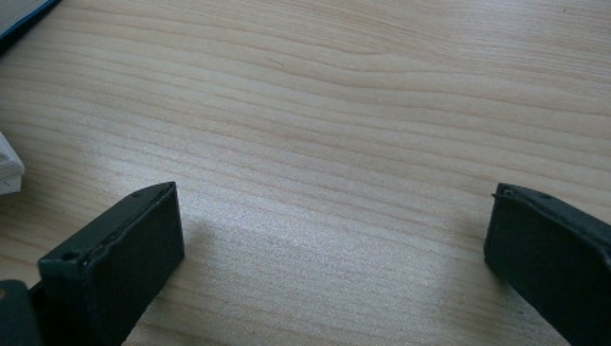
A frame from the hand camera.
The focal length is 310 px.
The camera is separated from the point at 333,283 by 9.2cm.
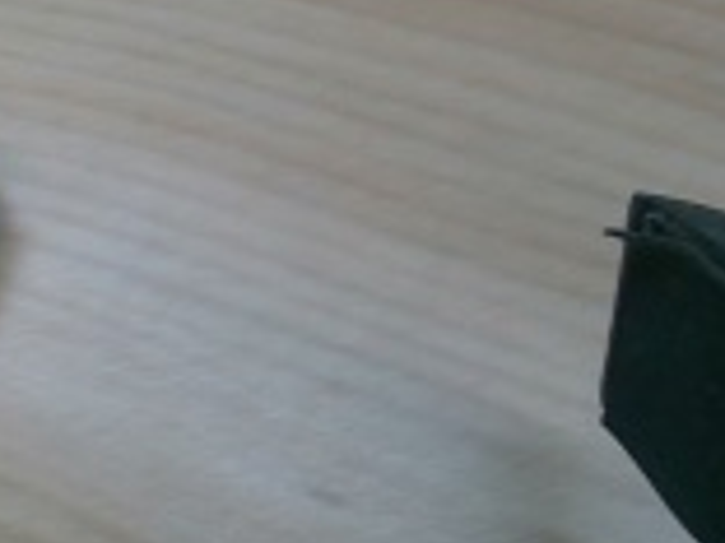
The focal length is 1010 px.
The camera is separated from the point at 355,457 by 13.6cm.
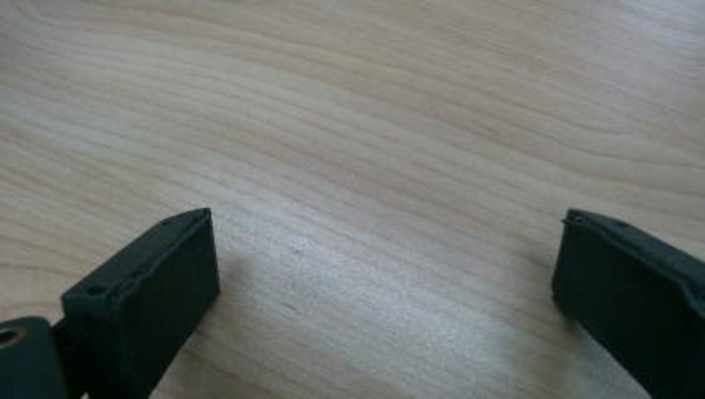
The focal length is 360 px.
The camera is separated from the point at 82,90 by 13.0cm.
